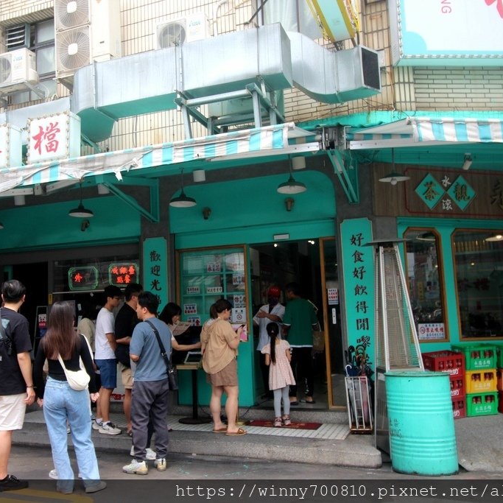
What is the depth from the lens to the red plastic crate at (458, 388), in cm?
740.4
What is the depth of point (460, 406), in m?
7.434
